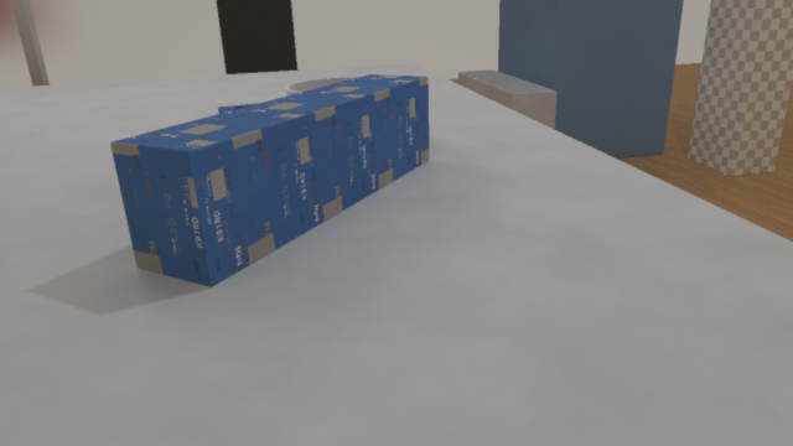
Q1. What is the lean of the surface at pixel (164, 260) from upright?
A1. 0°

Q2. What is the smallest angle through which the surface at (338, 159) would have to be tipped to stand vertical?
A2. 0°

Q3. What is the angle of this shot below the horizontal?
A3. 21°

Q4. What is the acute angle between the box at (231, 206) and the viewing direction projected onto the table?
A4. 29°

